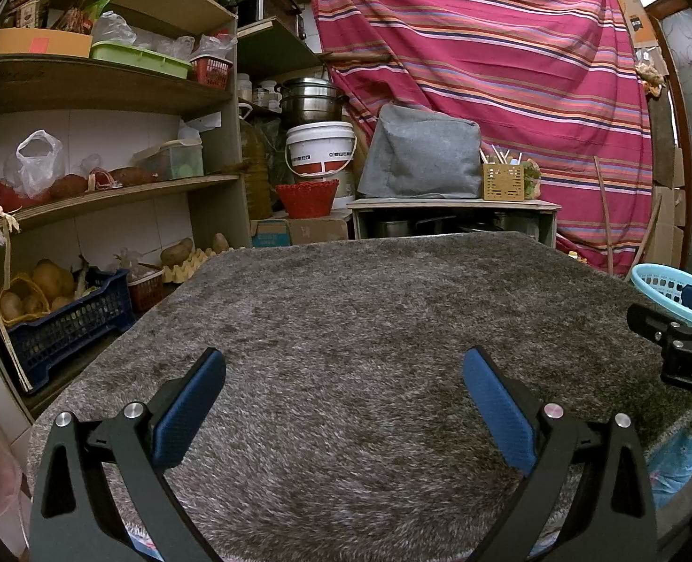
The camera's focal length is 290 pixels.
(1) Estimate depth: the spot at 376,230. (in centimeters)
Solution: 108.4cm.
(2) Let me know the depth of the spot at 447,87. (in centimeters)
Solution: 104.1cm.
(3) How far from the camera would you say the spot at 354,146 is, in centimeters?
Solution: 113.5cm.
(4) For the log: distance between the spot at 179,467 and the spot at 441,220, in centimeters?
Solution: 110.3cm.
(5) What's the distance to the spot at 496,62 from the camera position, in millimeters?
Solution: 918mm.
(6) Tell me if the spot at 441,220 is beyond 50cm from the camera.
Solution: Yes.
